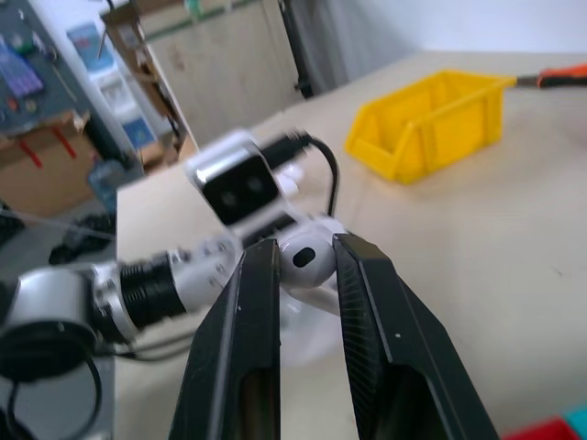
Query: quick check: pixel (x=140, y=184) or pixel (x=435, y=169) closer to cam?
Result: Pixel (x=435, y=169).
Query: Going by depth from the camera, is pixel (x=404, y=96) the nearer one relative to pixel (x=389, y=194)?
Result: No.
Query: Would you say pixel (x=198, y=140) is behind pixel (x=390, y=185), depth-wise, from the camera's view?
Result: Yes.
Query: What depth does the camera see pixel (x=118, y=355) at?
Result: Approximately 11.7 in.
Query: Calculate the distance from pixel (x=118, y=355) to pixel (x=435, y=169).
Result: Approximately 15.3 in.
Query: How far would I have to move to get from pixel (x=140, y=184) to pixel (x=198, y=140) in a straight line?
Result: Approximately 18.0 in.
